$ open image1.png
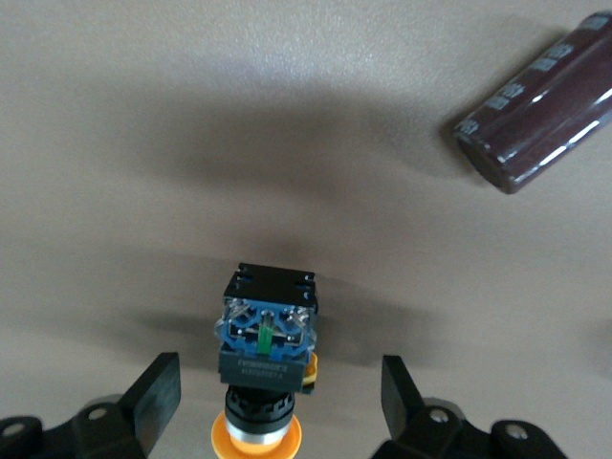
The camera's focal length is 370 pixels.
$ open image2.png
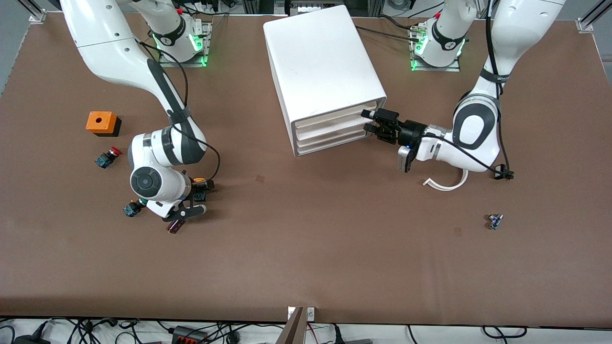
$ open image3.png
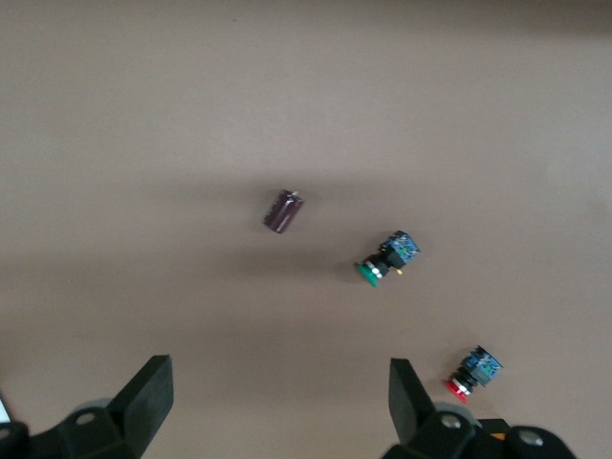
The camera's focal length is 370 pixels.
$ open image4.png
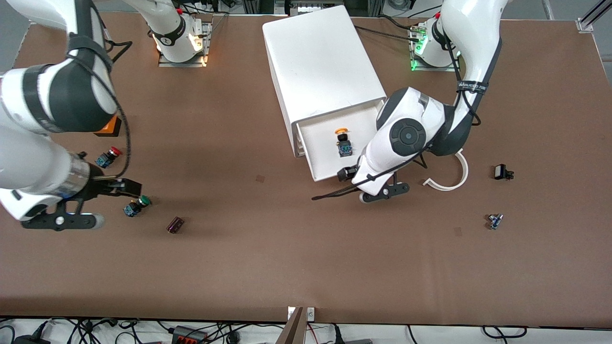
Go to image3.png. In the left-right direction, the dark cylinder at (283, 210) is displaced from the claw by 1.7 centimetres to the left.
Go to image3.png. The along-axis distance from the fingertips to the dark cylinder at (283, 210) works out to 30.6 centimetres.
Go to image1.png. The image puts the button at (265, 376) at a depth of 13.8 centimetres.
